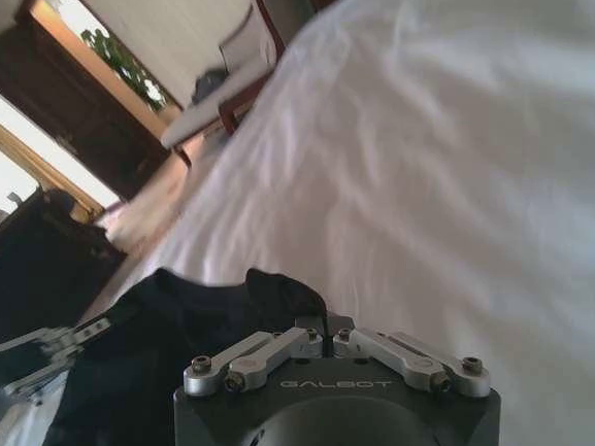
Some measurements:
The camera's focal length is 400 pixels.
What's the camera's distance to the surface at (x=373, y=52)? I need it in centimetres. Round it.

74 centimetres.

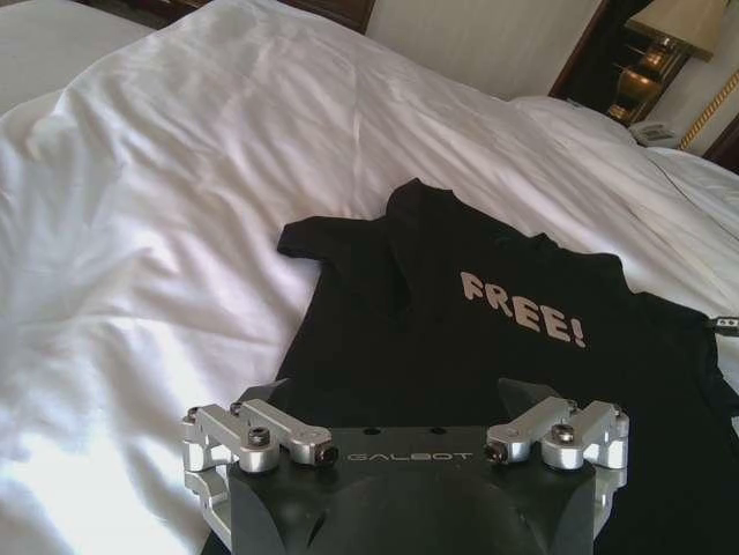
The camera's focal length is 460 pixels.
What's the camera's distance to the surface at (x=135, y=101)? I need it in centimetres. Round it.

60 centimetres.

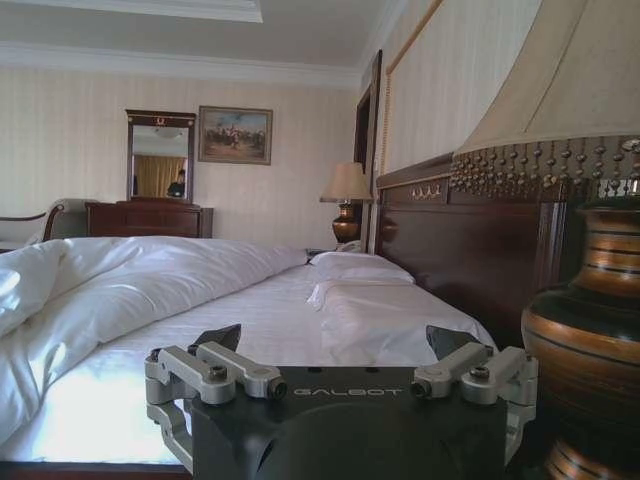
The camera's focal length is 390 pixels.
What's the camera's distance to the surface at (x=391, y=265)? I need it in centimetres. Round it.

196 centimetres.

